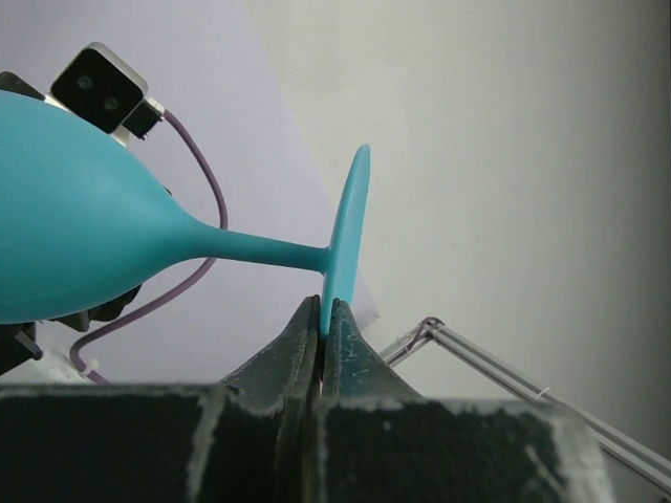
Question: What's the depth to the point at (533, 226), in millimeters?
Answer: Somewhere near 1233 mm.

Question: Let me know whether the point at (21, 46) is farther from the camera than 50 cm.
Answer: Yes

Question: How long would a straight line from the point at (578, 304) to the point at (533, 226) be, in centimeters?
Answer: The distance is about 38.1 cm.

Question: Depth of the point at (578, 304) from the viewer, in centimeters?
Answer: Approximately 142.0 cm.

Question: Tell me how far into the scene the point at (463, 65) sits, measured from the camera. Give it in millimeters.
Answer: I'd estimate 996 mm.

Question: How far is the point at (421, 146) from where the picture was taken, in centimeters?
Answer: Roughly 100.1 cm.

